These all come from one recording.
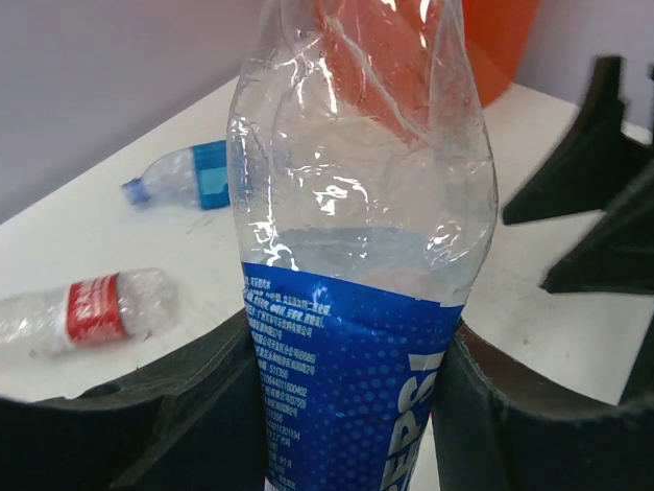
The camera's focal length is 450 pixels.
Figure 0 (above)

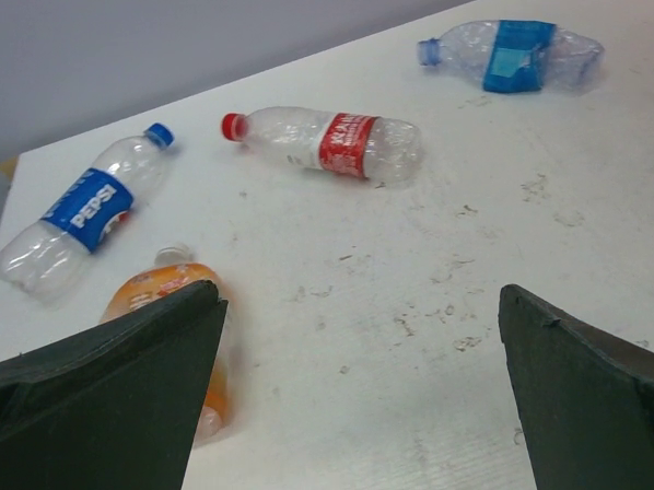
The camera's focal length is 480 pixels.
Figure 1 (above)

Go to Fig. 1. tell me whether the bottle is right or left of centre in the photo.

Left

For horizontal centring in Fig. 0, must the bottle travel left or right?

Right

